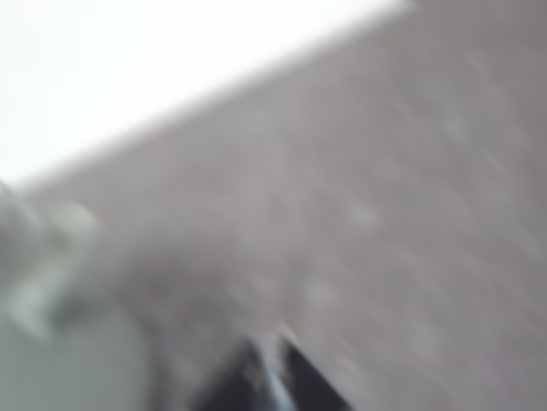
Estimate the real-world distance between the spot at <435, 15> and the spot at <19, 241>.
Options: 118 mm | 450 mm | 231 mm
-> 450 mm
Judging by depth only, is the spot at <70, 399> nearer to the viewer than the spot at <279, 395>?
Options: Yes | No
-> No
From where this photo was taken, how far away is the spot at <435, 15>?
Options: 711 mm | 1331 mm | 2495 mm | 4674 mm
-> 711 mm
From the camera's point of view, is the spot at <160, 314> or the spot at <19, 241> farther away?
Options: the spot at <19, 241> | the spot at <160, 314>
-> the spot at <160, 314>
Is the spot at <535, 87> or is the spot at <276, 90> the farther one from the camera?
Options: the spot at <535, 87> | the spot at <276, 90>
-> the spot at <276, 90>
